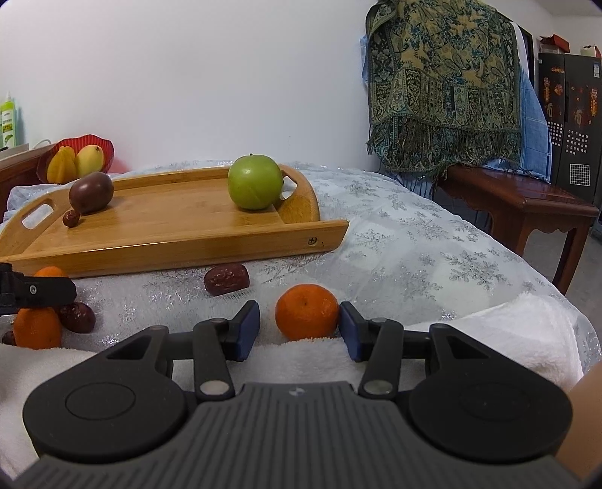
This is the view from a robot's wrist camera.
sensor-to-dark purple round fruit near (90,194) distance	0.276 metres
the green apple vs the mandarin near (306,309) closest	the mandarin
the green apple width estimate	0.057 metres
